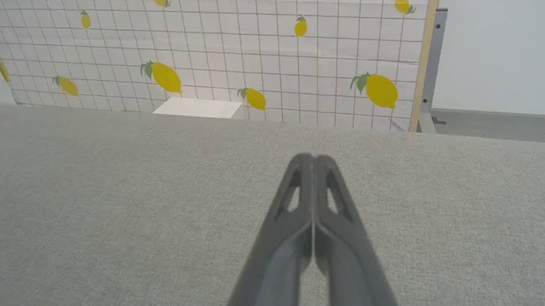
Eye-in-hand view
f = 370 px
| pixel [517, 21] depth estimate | 0.877m |
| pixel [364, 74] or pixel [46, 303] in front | pixel [46, 303] |
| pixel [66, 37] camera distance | 1.059m |
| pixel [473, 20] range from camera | 0.903m |
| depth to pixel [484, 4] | 0.877m |
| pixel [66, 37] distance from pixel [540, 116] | 1.357m |
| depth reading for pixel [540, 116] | 0.988m |
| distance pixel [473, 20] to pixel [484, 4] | 0.045m |
